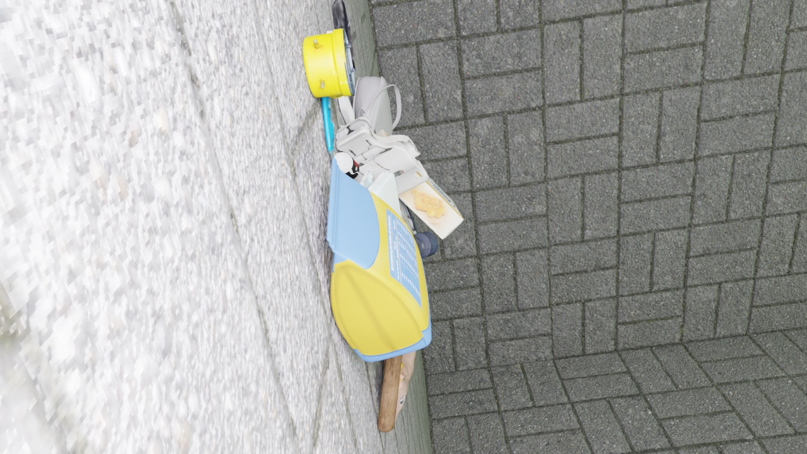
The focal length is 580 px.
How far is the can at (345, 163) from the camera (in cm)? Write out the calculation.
Opposite edges: (337, 152), (356, 176)
True size ≈ 4.5 cm
Size in pixels = √((356 − 337)² + (176 − 152)²) = 31 px
Distance = focal length × true size ÷ size in pixels = 580 × 4.5 ÷ 31 = 84.2 cm
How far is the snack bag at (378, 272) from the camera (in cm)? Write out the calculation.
Opposite edges: (336, 161), (363, 360)
True size ≈ 24.3 cm
Size in pixels = √((363 − 336)² + (360 − 161)²) = 201 px
Distance = focal length × true size ÷ size in pixels = 580 × 24.3 ÷ 201 = 70.1 cm
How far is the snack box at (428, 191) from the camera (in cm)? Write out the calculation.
Opposite edges: (377, 133), (450, 233)
True size ≈ 22.8 cm
Size in pixels = √((450 − 377)² + (233 − 133)²) = 124 px
Distance = focal length × true size ÷ size in pixels = 580 × 22.8 ÷ 124 = 106.6 cm
